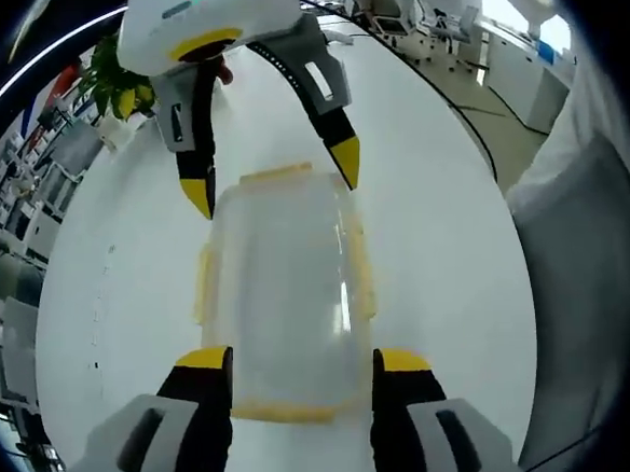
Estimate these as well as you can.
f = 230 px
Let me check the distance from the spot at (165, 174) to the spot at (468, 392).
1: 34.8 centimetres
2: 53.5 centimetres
2: 53.5 centimetres
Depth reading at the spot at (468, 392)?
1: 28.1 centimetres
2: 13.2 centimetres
2: 13.2 centimetres
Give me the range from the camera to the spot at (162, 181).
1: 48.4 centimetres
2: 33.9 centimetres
2: 33.9 centimetres
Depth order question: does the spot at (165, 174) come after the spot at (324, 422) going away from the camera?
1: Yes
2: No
1: Yes
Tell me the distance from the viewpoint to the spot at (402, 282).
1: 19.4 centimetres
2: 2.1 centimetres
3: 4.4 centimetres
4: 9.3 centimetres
1: 19.4 centimetres
